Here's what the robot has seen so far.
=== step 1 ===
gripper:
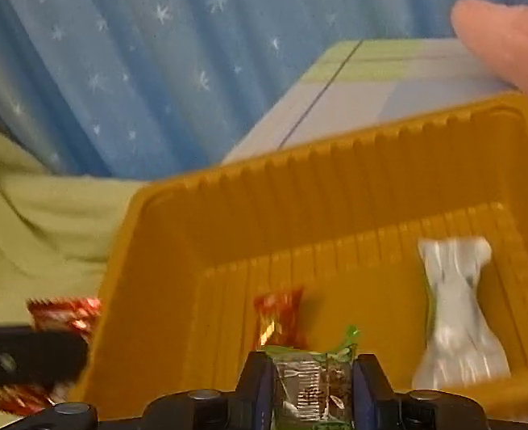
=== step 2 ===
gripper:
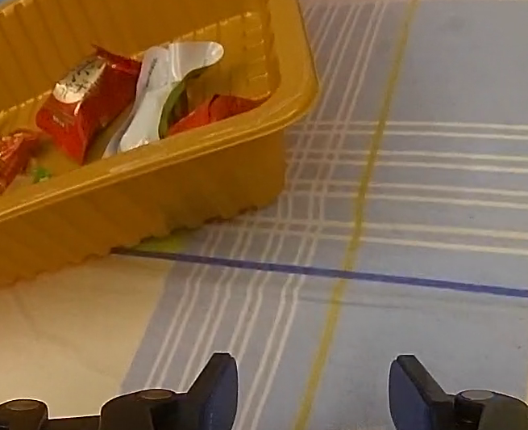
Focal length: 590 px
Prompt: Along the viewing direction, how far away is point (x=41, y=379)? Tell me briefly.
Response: Around 0.244 m.

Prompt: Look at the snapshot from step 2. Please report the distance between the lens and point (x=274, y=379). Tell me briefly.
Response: Estimated at 0.208 m.

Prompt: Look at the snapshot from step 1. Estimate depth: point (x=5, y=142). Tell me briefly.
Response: Roughly 1.170 m.

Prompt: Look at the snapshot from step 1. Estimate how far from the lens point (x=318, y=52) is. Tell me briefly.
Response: Its depth is about 0.774 m.

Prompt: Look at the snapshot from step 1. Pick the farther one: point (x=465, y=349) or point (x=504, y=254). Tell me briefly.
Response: I think point (x=504, y=254).

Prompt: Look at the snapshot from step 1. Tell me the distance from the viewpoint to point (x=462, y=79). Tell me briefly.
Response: Close to 0.528 m.

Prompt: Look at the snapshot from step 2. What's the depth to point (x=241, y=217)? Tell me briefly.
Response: That's 0.261 m.

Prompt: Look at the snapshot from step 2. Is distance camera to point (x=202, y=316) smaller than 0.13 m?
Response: No

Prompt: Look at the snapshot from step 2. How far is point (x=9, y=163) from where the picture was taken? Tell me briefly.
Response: Looks like 0.324 m.

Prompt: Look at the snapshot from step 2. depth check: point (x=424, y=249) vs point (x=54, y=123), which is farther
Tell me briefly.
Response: Probably point (x=54, y=123).

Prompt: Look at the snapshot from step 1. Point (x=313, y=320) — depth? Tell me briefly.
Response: Roughly 0.359 m.

